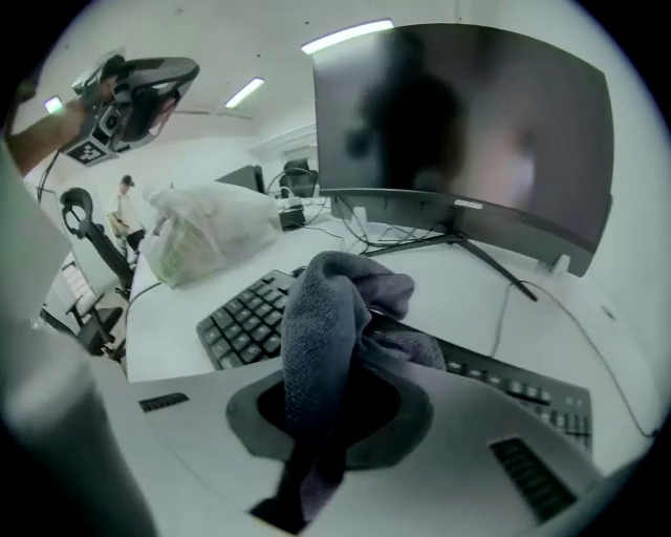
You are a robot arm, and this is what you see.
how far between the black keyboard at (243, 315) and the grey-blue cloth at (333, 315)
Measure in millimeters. 129
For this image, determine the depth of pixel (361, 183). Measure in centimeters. 28.0
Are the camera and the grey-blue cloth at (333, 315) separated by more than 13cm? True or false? false
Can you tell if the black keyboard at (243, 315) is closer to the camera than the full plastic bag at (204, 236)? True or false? true
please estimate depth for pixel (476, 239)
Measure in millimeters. 304
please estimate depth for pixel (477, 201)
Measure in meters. 0.188
